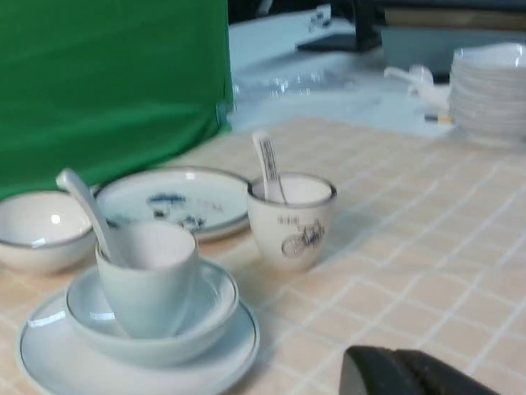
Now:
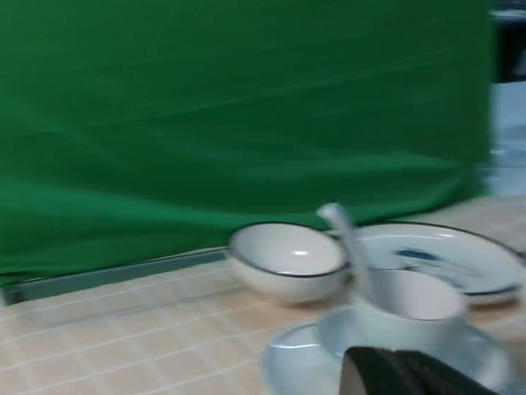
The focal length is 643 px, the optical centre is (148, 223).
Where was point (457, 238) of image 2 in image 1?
[200, 178]
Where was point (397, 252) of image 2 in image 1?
[150, 200]
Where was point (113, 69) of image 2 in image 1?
out of view
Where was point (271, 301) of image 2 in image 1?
[31, 273]
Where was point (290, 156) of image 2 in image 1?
[33, 121]
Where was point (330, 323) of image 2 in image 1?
[81, 288]
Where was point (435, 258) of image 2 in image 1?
[183, 199]
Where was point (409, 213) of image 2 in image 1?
[161, 159]
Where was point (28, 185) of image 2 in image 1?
out of view
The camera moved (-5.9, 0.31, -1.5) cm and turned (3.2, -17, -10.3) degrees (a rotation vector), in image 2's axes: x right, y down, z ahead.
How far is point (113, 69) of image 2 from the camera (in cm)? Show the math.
Match in image 1: out of view, so can't triangulate
Depth ≈ 63.2 cm
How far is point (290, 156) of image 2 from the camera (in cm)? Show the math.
Match in image 1: (33, 121)
Lens distortion: small
With the camera's turn undone = (33, 121) rotated by (-3.2, 17, 10.3) degrees = (241, 156)
Disparity in x = 241 - 290 = -49 px
Pixels from centre = 241 - 148 = 93 px
Depth = (focal length · move right - pixels from centre · move ahead) / disparity = (643 · (-5.9) - 93 · (-1.5)) / (-49) = (-3793.7 - (-139.5)) / (-49) = -3654.2 / (-49) = 74.6 cm
